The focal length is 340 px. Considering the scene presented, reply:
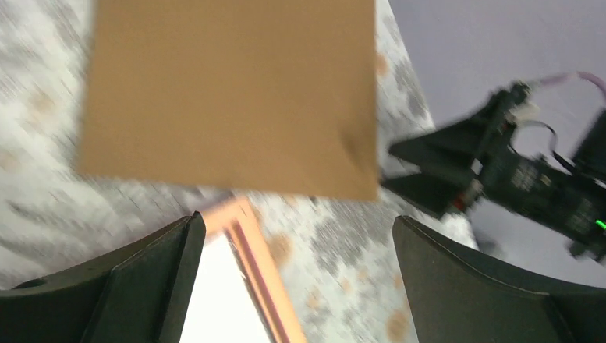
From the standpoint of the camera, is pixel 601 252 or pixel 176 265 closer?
pixel 176 265

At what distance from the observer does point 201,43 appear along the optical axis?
28.6cm

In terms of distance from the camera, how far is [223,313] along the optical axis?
0.272 m

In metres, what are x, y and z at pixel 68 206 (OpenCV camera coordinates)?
(-0.153, 0.023, 0.216)

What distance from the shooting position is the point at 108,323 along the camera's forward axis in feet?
0.251

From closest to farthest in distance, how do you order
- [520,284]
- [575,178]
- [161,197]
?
1. [520,284]
2. [161,197]
3. [575,178]

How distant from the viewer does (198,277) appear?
0.262 m

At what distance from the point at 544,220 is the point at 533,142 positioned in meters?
0.230

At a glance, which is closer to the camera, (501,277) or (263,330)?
(501,277)

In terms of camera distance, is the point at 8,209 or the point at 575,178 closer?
the point at 8,209

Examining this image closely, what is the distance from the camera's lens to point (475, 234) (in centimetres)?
62.1

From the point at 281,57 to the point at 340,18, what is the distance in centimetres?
11.3

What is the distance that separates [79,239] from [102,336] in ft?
0.577

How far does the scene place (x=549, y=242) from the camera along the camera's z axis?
1.806ft

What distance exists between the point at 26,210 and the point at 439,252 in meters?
0.234

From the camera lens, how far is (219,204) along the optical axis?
28.1 cm

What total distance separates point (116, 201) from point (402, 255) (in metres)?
0.198

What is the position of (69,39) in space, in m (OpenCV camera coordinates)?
(-0.159, -0.090, 0.227)

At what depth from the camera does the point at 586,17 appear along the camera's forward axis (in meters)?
0.397

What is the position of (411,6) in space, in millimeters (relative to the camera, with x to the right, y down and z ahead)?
(167, -255, 519)

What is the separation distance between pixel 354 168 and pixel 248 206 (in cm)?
15.7

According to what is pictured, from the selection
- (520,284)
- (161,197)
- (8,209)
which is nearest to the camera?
(520,284)

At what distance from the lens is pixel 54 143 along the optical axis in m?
0.215
